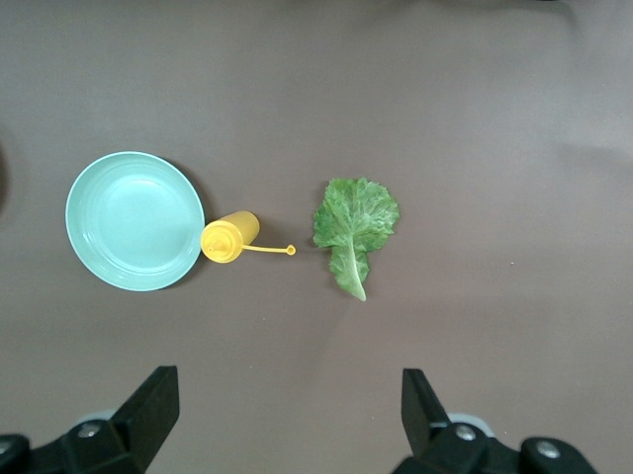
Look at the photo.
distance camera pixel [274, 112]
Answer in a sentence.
I'd estimate 533 mm.
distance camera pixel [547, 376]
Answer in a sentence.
I'd estimate 593 mm.
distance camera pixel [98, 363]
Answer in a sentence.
I'd estimate 600 mm.
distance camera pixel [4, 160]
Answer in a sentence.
I'd estimate 549 mm.
